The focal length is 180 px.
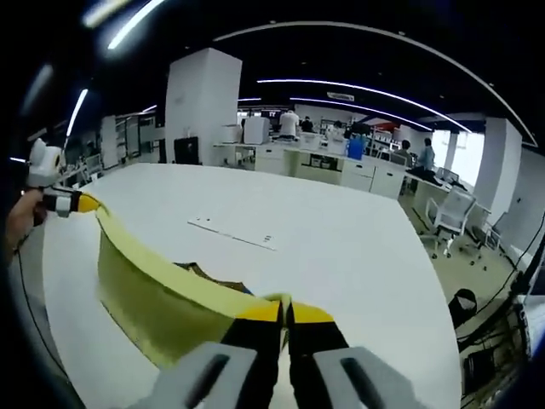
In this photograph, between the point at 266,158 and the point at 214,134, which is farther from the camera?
the point at 214,134

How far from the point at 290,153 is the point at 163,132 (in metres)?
2.735

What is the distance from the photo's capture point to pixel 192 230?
0.455m

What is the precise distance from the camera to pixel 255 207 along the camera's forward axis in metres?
0.601

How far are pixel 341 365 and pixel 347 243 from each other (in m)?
0.437

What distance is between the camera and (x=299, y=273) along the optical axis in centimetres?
35.4

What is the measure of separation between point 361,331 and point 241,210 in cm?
48.6

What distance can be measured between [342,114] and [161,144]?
553.7 cm

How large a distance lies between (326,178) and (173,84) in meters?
3.706

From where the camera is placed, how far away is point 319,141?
6.886 feet

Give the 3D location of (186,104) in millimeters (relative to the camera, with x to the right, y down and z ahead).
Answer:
(-1627, -1940, 2328)

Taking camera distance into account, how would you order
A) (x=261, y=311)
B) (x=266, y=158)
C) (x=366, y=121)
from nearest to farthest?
(x=261, y=311)
(x=266, y=158)
(x=366, y=121)

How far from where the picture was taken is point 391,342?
19.5 cm

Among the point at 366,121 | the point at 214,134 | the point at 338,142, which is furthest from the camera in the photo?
the point at 366,121

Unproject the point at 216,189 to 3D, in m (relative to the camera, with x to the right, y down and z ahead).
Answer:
(-0.272, -0.117, 0.726)

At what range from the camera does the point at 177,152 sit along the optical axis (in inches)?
94.40

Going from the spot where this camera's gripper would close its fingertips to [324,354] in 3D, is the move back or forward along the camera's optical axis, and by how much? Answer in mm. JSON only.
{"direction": "back", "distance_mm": 73}

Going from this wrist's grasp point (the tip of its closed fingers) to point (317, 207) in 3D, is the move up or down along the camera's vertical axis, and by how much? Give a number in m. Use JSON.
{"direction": "up", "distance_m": 0.089}

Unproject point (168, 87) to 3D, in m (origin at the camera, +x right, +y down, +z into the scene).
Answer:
(-2.181, -2.518, 2.278)

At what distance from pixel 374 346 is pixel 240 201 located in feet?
1.917

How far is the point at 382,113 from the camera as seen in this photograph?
467.3 centimetres

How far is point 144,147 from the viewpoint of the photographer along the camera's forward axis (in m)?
3.955

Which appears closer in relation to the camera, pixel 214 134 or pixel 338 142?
pixel 338 142

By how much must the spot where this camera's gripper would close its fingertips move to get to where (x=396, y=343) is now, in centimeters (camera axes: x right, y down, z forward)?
(17.6, 15.0, 6.2)

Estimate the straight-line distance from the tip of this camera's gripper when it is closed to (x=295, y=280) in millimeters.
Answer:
220

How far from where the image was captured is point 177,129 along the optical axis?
8.322ft

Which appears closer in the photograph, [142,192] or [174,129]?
[142,192]
